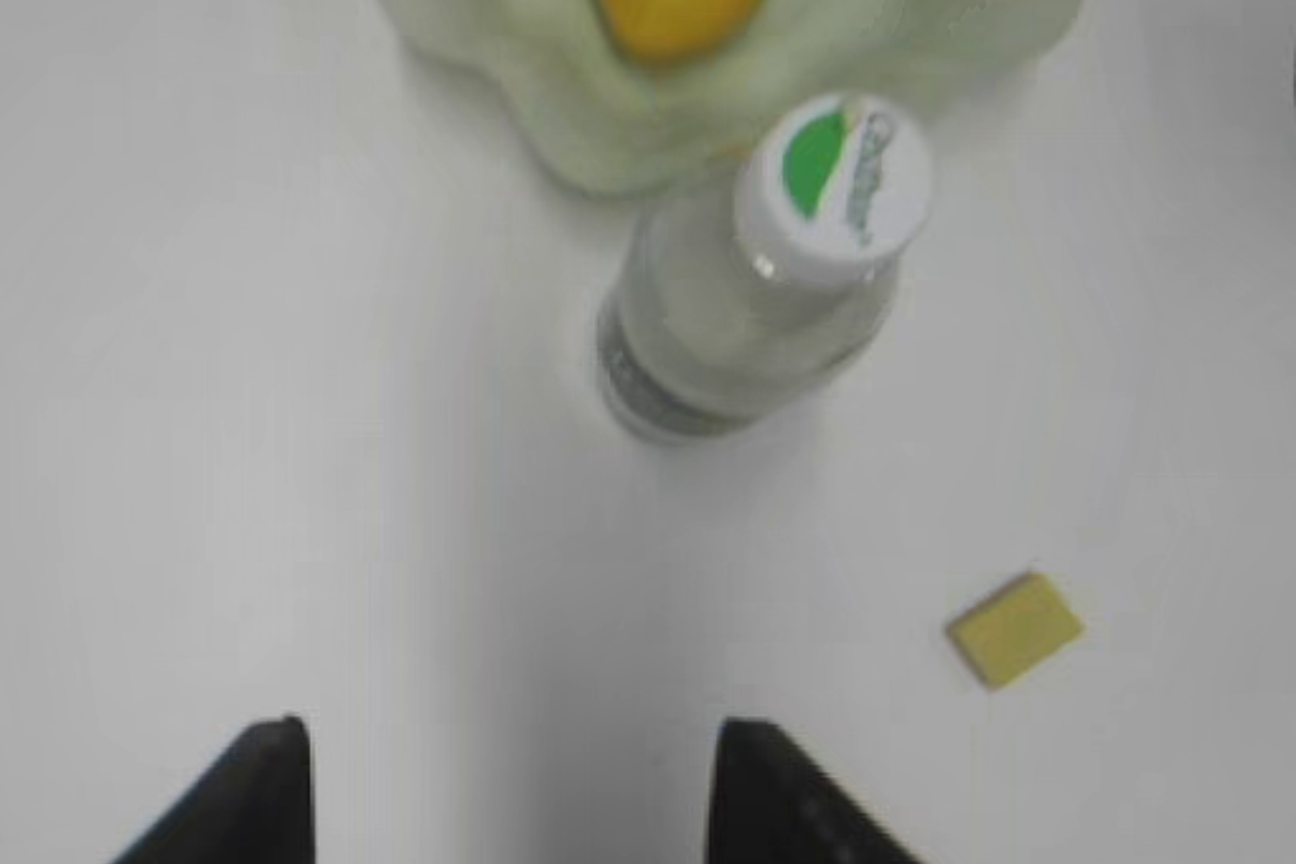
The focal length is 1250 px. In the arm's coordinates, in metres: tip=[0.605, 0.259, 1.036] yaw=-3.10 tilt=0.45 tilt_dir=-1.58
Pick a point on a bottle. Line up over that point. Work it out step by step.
Bottle: at (761, 268)
Going straight down, the gripper lands at: (472, 650)
Gap right in the image ≈ 0.052 m
Gap up in the image ≈ 0.081 m
Image right, in the arm's axes = (cos(yaw), sin(yaw)) = (cos(-3.10), sin(-3.10)) = (-0.999, -0.042)
Image up, in the arm's axes = (-sin(yaw), cos(yaw)) = (0.042, -0.999)
Move = gap right × image right + gap up × image up = 0.052 × (-0.999, -0.042) + 0.081 × (0.042, -0.999) = (-0.049, -0.083) m
Goal = tip + move = (0.605, 0.259) + (-0.049, -0.083) = (0.556, 0.176) m
Distance to move = √((-0.049)² + (-0.083)²) = 0.096 m
Lined up to begin with (within 0.02 m)? 0.096 ≥ 0.02, so no
